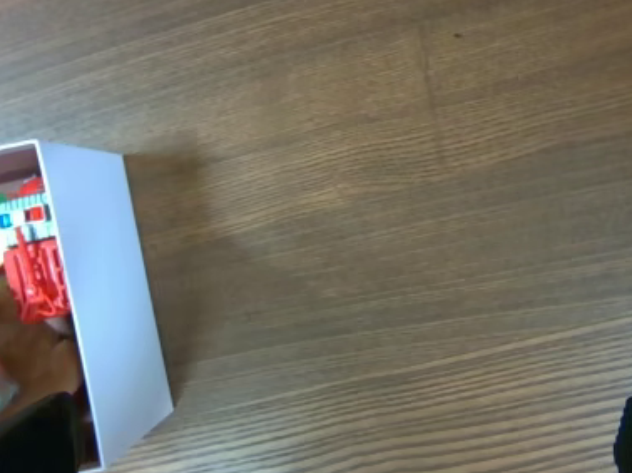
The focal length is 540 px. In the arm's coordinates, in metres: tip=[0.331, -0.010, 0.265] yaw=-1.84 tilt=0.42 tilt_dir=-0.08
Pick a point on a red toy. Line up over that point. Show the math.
Red toy: pixel (35, 283)
Where the gripper would land: (387, 267)
Gap right in the picture ≈ -0.211 m
Gap up in the picture ≈ -0.007 m
Picture right, in the arm's axes = (cos(yaw), sin(yaw)) = (cos(-1.84), sin(-1.84)) = (-0.266, -0.964)
Picture up, in the arm's axes = (-sin(yaw), cos(yaw)) = (0.964, -0.266)
Move = gap right · picture right + gap up · picture up = -0.211 · (-0.266, -0.964) + (-0.007) · (0.964, -0.266) = (0.049, 0.205) m
New position = tip + move = (0.331, -0.010) + (0.049, 0.205) = (0.380, 0.195) m
Distance to move = √(0.049² + 0.205²) = 0.211 m
Already lined up (within 0.02 m)? 0.211 ≥ 0.02, so no
